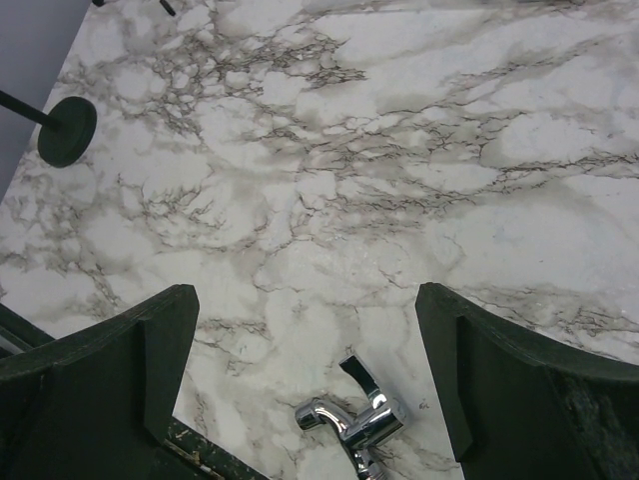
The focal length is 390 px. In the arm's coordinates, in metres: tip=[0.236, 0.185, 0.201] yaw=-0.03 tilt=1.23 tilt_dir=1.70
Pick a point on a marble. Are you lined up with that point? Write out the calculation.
Marble: at (308, 380)
Going straight down, the gripper lands at: (409, 334)
Error right in the picture ≈ -0.090 m
Error up in the picture ≈ -0.034 m
Picture right, in the arm's axes = (cos(yaw), sin(yaw)) = (cos(-0.03), sin(-0.03)) = (1.000, -0.030)
Picture up, in the arm's axes = (-sin(yaw), cos(yaw)) = (0.030, 1.000)
Move = error right × picture right + error up × picture up = -0.090 × (1.000, -0.030) + (-0.034) × (0.030, 1.000) = (-0.091, -0.031) m
New position = tip + move = (0.236, 0.185) + (-0.091, -0.031) = (0.145, 0.154) m
Distance to move = √((-0.091)² + (-0.031)²) = 0.096 m
Lined up (within 0.02 m)? 0.096 ≥ 0.02, so no
